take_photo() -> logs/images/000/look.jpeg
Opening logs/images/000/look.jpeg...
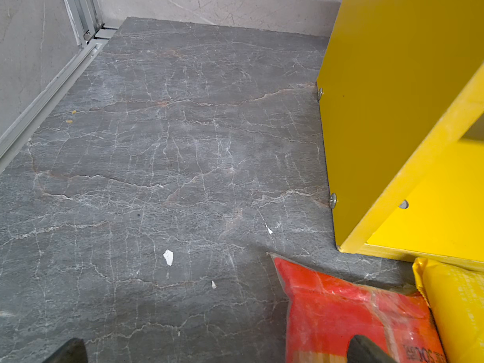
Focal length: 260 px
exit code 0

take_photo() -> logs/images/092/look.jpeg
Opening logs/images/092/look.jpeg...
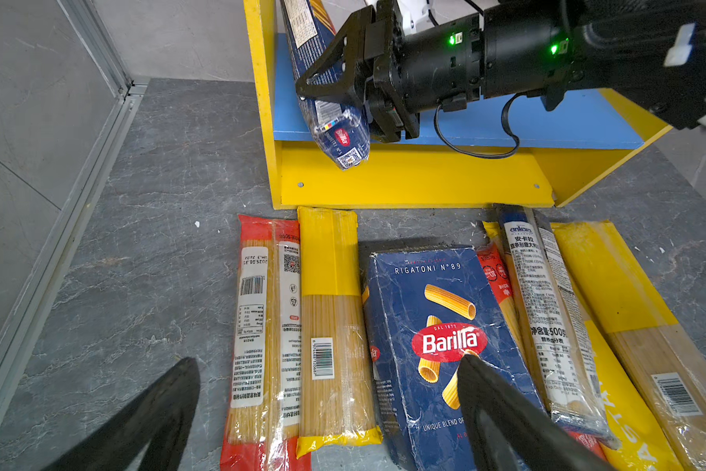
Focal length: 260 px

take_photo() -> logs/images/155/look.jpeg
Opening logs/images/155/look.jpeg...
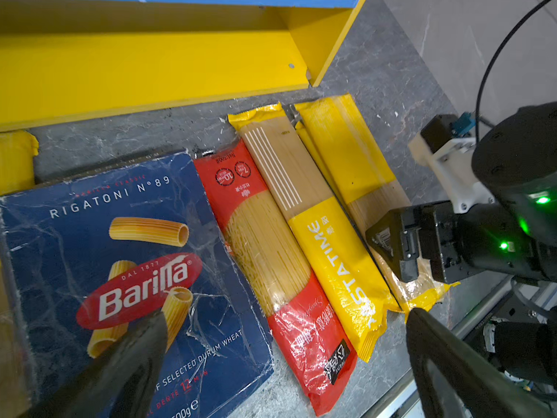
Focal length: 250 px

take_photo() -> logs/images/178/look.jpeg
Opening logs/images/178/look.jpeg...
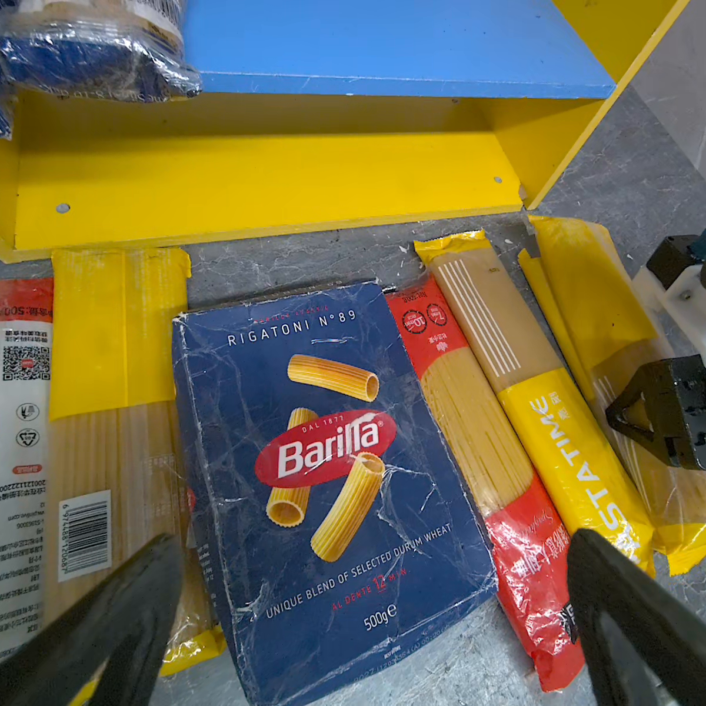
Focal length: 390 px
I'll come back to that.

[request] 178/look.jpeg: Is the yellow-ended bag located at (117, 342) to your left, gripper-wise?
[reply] Yes
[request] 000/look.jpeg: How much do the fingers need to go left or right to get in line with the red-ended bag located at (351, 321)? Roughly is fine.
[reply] Right: 6 cm
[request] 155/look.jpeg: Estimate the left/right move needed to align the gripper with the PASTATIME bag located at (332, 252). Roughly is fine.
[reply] Right: 6 cm
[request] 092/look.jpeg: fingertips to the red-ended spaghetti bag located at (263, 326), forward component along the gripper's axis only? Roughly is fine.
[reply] 16 cm
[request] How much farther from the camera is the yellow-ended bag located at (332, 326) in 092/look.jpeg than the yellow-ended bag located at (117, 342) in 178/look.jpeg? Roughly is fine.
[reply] 4 cm
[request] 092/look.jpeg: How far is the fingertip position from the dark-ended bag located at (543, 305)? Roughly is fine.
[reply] 35 cm
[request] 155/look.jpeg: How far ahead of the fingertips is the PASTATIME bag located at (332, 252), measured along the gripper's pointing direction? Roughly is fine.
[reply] 16 cm
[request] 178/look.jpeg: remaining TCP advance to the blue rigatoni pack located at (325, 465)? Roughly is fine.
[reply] 11 cm
